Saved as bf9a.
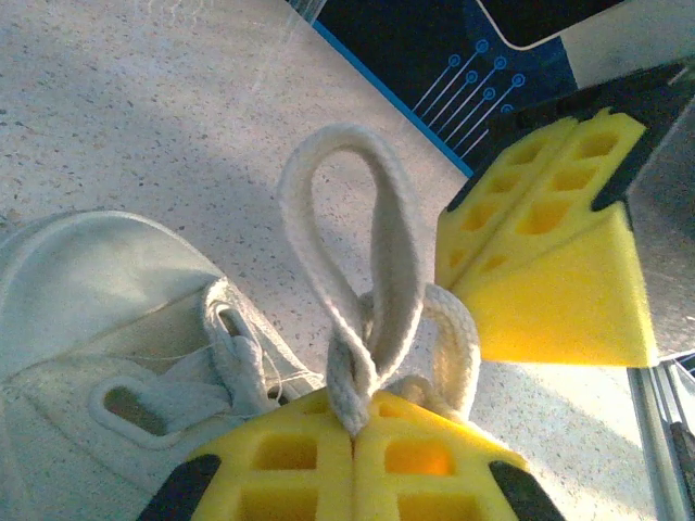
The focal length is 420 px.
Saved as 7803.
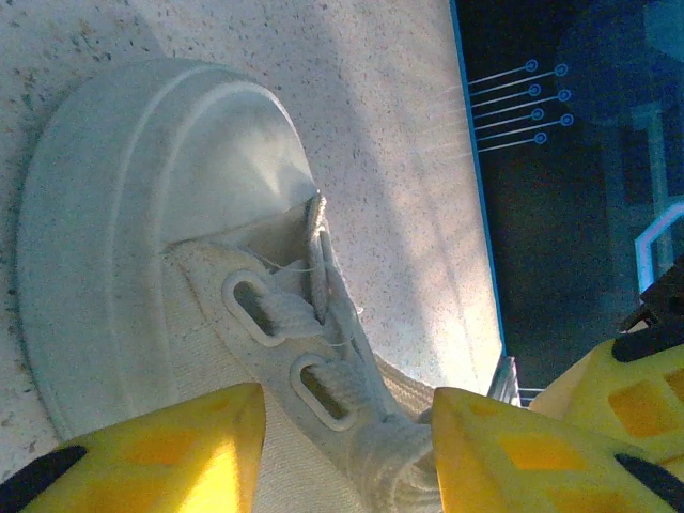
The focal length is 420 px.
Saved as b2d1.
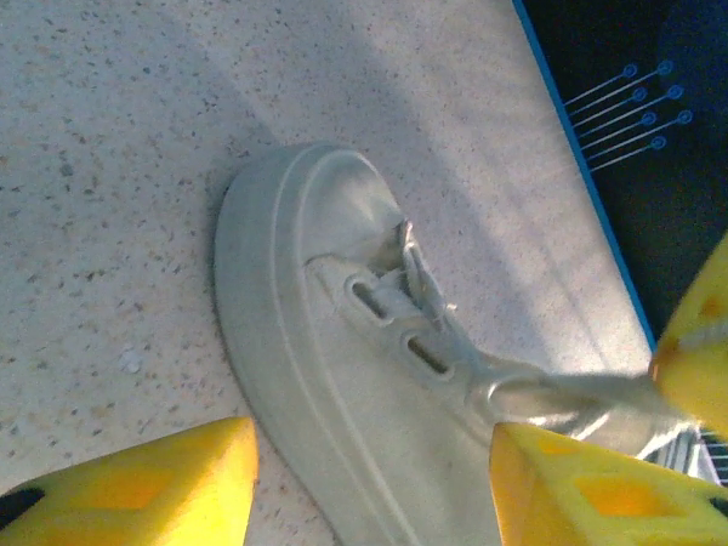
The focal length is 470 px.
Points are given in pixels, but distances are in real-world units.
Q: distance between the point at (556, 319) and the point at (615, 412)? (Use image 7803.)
About 67.5 centimetres apart.

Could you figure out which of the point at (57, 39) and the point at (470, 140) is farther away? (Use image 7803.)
the point at (470, 140)

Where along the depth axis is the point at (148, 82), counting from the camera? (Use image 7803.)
10.9 centimetres from the camera.

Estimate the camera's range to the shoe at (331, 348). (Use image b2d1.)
17.5 centimetres or so.

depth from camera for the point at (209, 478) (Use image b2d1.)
Roughly 7.1 centimetres from the viewpoint.

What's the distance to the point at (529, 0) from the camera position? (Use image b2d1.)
Approximately 73.5 centimetres.

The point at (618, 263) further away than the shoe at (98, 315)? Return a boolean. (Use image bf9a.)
False

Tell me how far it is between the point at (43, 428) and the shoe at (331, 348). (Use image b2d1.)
About 9.3 centimetres, straight-line.

